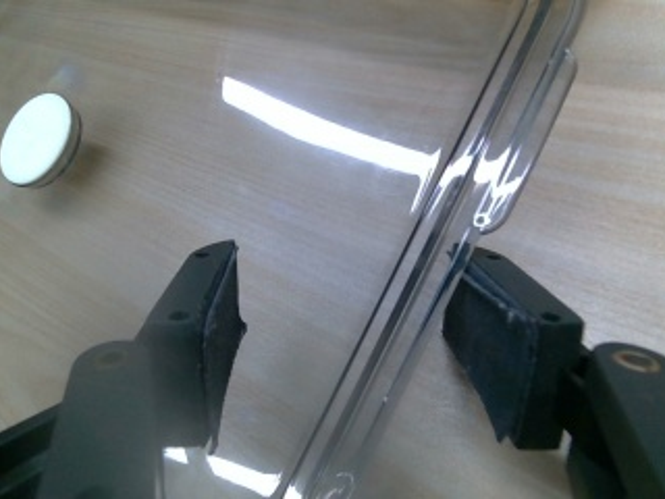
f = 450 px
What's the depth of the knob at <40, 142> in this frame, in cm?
15.7
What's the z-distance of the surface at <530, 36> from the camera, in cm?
13.9
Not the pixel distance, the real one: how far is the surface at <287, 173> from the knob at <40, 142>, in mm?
94
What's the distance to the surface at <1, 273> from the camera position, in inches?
6.4
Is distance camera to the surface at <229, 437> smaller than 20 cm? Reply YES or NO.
YES
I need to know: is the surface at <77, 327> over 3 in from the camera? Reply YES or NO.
YES
